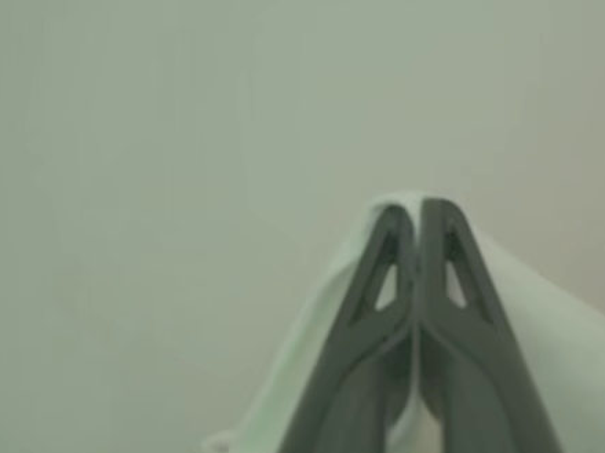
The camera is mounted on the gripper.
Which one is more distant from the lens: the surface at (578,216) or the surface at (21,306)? Of the surface at (578,216) and the surface at (21,306), the one farther from the camera is the surface at (578,216).
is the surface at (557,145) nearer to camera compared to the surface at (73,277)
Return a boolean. false
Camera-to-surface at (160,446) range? The z-distance from the camera to the surface at (160,446) is 23.0 cm.
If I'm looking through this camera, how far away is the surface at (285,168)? The distance from the camera to the surface at (285,168) is 24.5 cm.
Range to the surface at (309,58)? The camera sees the surface at (309,58) at a depth of 24.2 cm.
